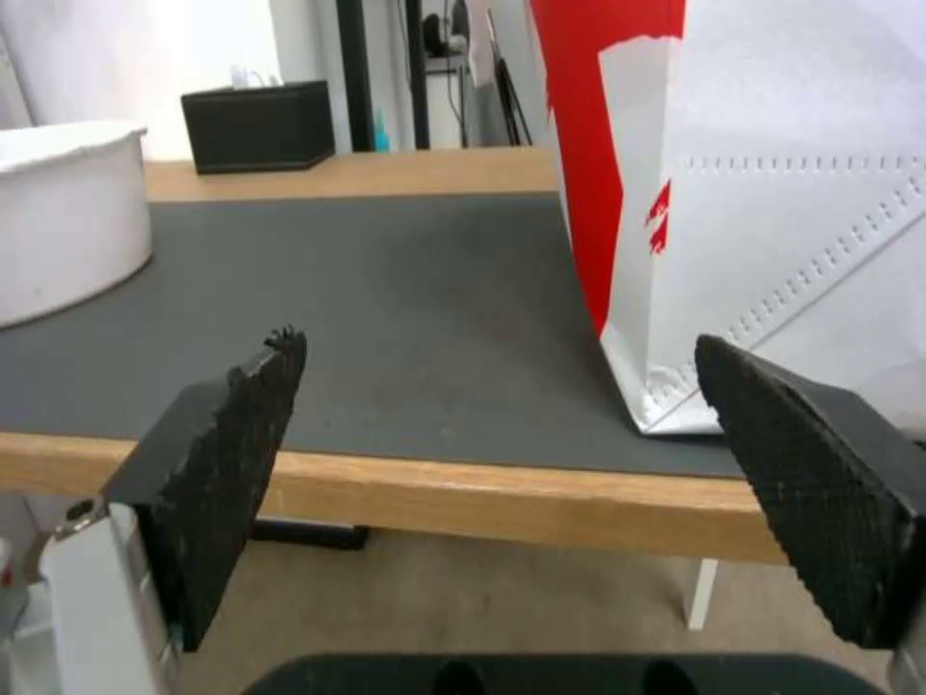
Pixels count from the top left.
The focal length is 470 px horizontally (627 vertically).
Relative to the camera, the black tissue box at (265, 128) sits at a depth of 74.8 cm.
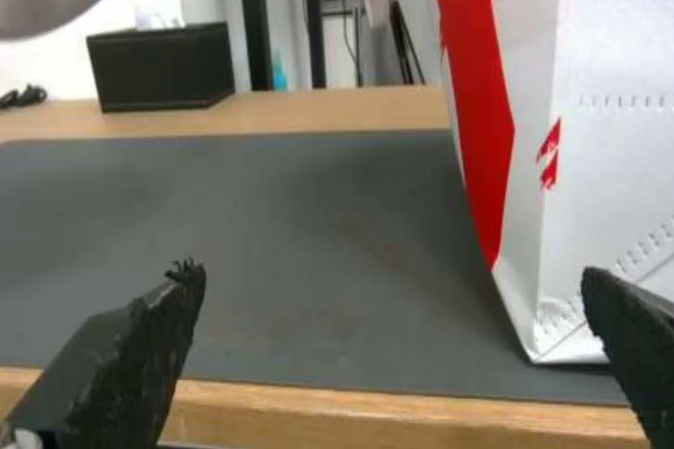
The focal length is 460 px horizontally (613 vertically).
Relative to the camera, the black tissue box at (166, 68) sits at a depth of 74.9 cm.
